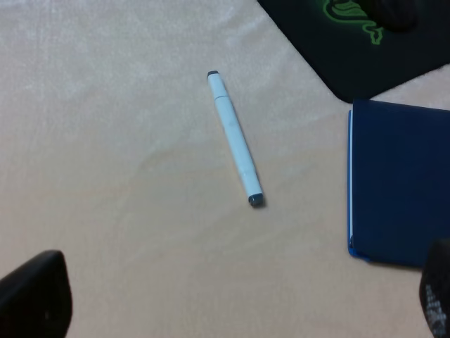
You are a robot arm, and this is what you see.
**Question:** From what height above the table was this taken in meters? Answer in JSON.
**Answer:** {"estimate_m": 0.345}

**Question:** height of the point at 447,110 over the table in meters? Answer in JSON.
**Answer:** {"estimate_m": 0.016}

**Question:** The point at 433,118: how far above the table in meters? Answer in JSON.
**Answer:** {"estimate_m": 0.015}

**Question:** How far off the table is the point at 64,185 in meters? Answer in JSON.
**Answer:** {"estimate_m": 0.000}

